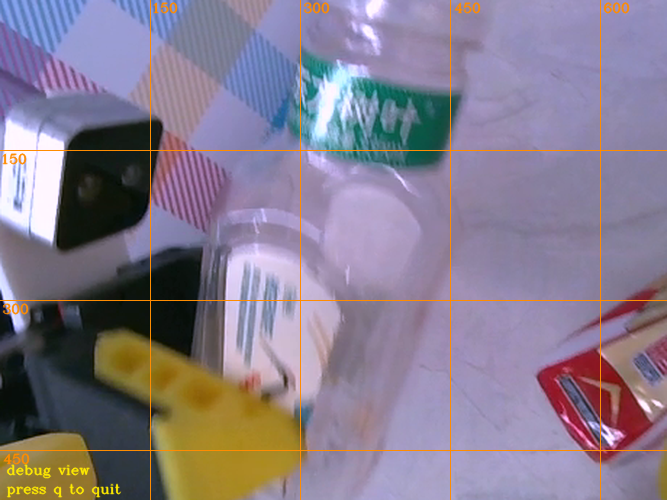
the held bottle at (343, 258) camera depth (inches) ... 5.2
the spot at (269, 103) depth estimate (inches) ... 30.7
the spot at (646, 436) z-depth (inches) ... 10.1
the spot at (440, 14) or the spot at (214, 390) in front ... spot at (440, 14)
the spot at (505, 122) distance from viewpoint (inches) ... 18.7
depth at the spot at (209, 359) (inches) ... 6.5
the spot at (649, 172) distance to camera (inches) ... 14.4
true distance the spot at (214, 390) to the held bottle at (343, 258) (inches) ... 2.2
